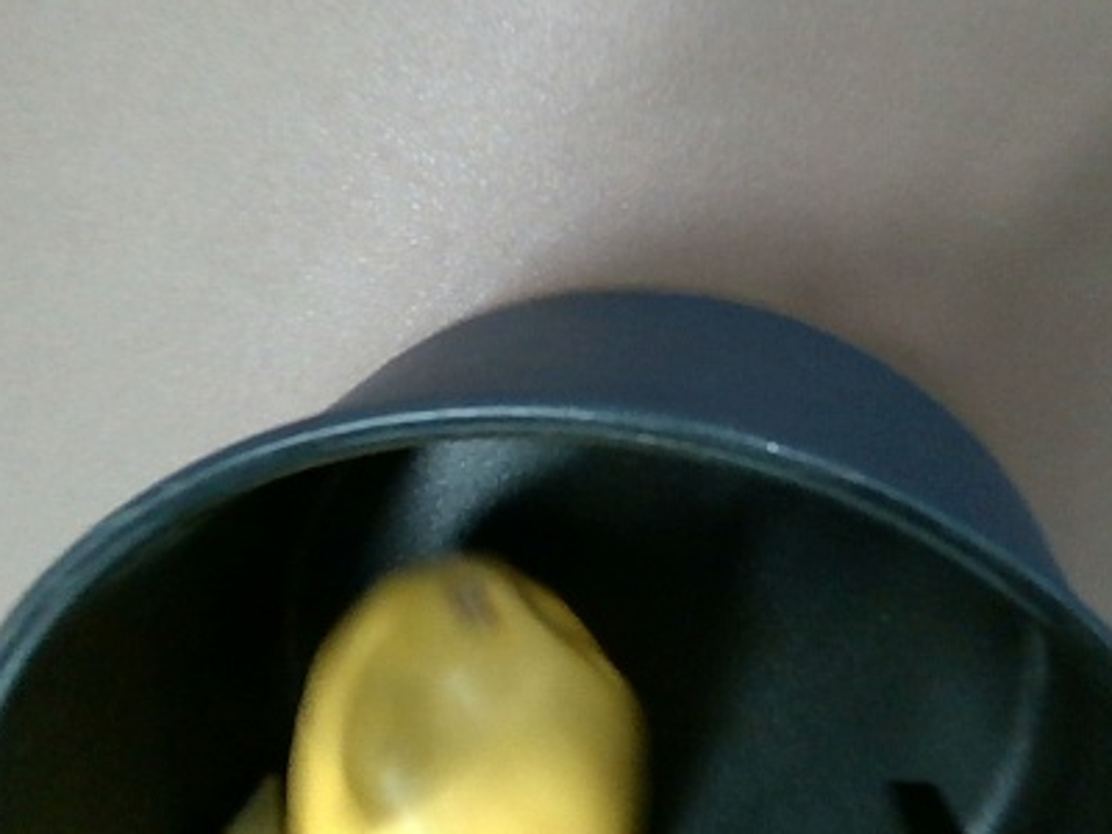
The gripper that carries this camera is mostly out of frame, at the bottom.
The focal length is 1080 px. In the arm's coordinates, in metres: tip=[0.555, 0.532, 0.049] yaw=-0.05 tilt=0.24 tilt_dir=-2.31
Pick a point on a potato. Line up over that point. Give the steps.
Potato: pixel (465, 815)
Where the gripper would land: (589, 807)
Gap right in the image: about -0.015 m
Gap up in the image: about 0.006 m
Image right, in the arm's axes = (cos(yaw), sin(yaw)) = (cos(-0.05), sin(-0.05)) = (0.999, -0.050)
Image up, in the arm's axes = (-sin(yaw), cos(yaw)) = (0.050, 0.999)
Move = gap right * image right + gap up * image up = -0.015 * (0.999, -0.050) + 0.006 * (0.050, 0.999) = (-0.015, 0.007) m
New position = tip + move = (0.555, 0.532) + (-0.015, 0.007) = (0.540, 0.539) m
Length of the move = sqrt((-0.015)^2 + 0.007^2) = 0.017 m
Lined up before the move (within 0.02 m)? 0.017 < 0.02, so yes
